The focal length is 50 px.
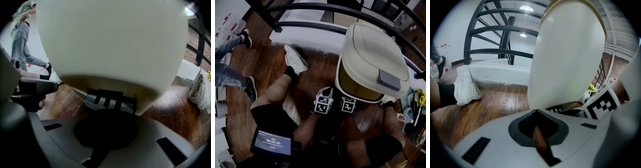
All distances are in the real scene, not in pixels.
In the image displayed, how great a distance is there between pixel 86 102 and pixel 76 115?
0.166ft

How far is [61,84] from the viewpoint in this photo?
28.9 centimetres

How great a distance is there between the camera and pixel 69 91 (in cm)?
21.1

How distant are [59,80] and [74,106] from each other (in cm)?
23.9

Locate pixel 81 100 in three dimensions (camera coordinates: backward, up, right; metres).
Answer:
(-0.158, -0.054, -0.080)

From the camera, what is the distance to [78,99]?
0.164 meters

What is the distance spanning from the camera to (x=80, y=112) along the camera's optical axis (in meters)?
0.123

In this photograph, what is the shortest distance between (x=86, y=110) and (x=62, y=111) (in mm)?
92

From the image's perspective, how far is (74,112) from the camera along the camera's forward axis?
0.412ft

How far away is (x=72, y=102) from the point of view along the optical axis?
0.514ft

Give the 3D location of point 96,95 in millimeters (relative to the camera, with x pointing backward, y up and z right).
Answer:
(-119, -27, -22)

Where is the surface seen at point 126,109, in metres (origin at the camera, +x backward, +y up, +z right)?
(-0.104, -0.057, 0.047)

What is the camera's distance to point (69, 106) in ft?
0.470

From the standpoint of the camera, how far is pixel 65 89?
23.0 centimetres

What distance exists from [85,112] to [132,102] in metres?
0.120

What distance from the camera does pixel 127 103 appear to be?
0.353 ft
